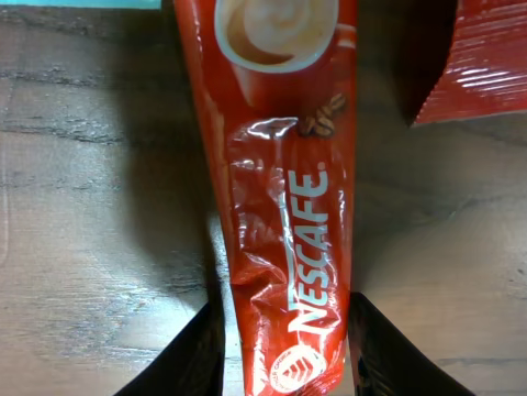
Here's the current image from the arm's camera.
Along the gripper's own axes, the red packet @ 269,47 is offset from the fingertips by 0.0 in to the left, 2.7 in up and 0.5 in back.
